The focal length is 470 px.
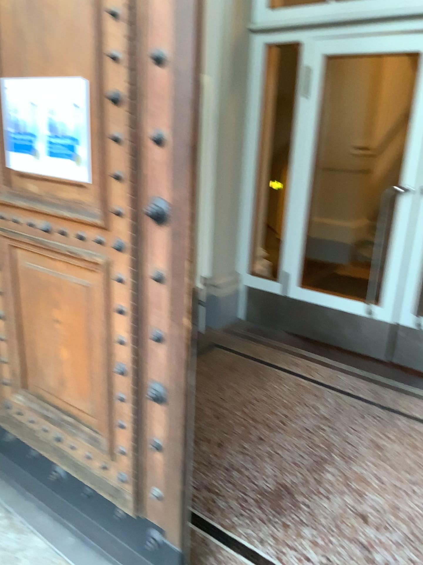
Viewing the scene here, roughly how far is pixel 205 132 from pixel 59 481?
2.47 m

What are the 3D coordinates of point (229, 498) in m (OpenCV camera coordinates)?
(0.08, 0.98, 2.07)

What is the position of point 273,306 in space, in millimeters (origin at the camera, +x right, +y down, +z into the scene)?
(516, 251, 3859)

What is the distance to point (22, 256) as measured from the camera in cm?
178

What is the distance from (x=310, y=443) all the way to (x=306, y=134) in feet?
7.07

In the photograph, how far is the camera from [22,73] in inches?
60.9

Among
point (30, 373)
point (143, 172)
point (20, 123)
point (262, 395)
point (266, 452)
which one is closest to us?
point (143, 172)

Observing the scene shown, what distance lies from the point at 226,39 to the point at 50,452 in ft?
9.53

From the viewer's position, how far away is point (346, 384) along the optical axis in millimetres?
3064

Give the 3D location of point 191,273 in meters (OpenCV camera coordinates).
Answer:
(-0.05, -0.01, 1.24)

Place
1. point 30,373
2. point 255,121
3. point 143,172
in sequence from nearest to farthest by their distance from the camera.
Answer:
point 143,172 → point 30,373 → point 255,121

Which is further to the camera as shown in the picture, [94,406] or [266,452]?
[266,452]

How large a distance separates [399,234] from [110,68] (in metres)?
2.46

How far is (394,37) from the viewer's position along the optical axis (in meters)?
2.96

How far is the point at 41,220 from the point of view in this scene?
1.63 m

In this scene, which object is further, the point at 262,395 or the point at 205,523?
the point at 262,395

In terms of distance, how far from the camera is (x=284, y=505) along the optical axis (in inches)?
80.8

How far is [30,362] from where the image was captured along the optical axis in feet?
6.25

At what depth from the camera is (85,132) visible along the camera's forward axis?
55.7 inches

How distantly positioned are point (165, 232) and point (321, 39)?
2556mm

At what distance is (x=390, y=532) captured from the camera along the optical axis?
194 cm

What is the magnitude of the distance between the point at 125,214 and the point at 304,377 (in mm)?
2170
